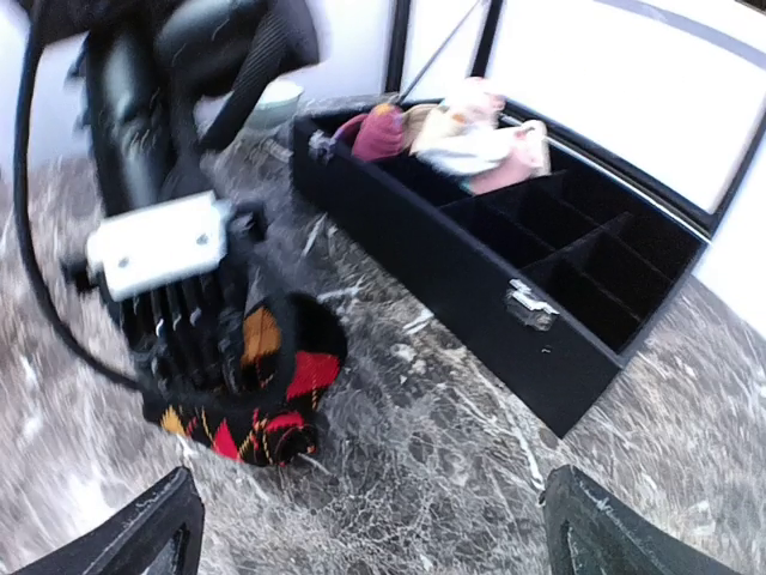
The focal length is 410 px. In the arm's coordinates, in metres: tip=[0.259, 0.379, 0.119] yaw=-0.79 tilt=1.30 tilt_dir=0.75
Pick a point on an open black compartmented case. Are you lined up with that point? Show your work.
Open black compartmented case: pixel (480, 300)
Where the gripper would land if it went straight down: (348, 568)
Gap right in the image: about 0.074 m
Gap up in the image: about 0.147 m
Image right, in the arm's axes = (cos(yaw), sin(yaw)) = (cos(-0.79), sin(-0.79)) = (0.704, -0.710)
Image up, in the arm's axes = (-sin(yaw), cos(yaw)) = (0.710, 0.704)
Move = gap right * image right + gap up * image up = 0.074 * (0.704, -0.710) + 0.147 * (0.710, 0.704) = (0.156, 0.051) m
New position = tip + move = (0.259, 0.379) + (0.156, 0.051) = (0.415, 0.430) m
Distance to move = sqrt(0.156^2 + 0.051^2) = 0.164 m
Lined up (within 0.02 m)? 0.164 >= 0.02, so no
